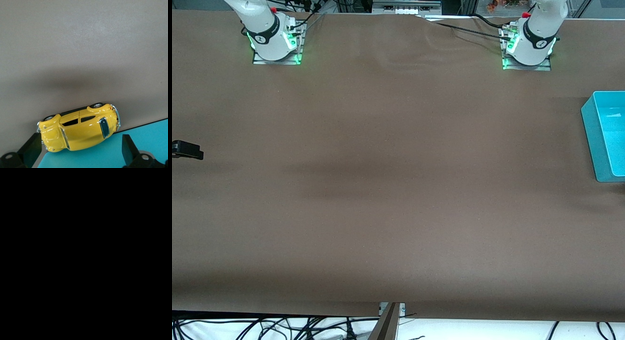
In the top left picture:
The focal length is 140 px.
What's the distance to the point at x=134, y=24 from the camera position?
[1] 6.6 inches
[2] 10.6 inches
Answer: 1
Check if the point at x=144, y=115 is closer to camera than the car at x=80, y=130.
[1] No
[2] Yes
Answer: 1
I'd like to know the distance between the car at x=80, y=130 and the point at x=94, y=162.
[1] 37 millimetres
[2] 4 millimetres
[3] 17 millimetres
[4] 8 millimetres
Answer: 1
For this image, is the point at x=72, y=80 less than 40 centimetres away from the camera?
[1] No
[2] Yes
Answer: 2
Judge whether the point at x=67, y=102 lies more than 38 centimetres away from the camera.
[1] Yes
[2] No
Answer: 2
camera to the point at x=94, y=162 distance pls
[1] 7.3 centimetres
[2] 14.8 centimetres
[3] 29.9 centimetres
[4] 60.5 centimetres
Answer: 2
